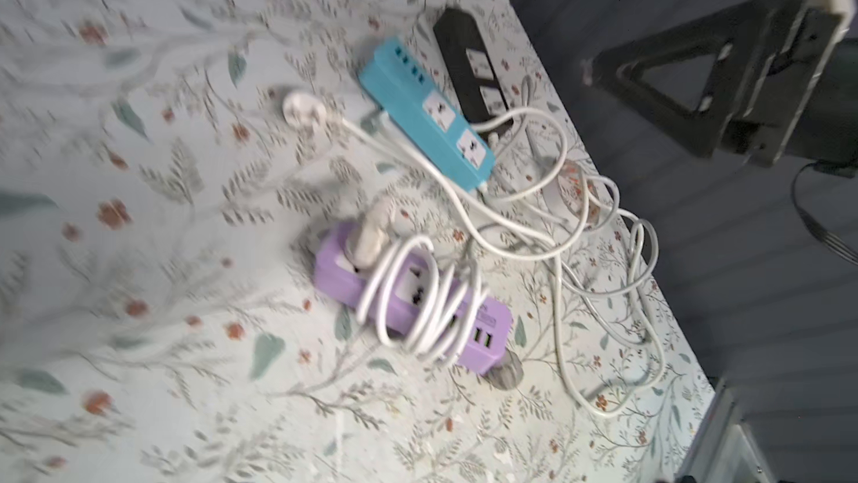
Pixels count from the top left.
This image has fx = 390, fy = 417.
(1) A graduated filter darkens the photo progressively toward its top edge. Which of the white plug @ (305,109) or the purple power strip @ (340,280) gets darkened more?
Solution: the white plug
(2) If the photo were flipped upside down, which of the white plug or the purple power strip @ (340,280) would end up nearer the bottom edge?
Solution: the white plug
(3) To slide the white plug away from the black power strip @ (471,70), which way should I push it, left or right, from the camera's view?
Solution: left
(4) If you cropped inward from the right edge of this photo, which would be cut off first, the white plug or the black power strip @ (471,70)?
Solution: the black power strip
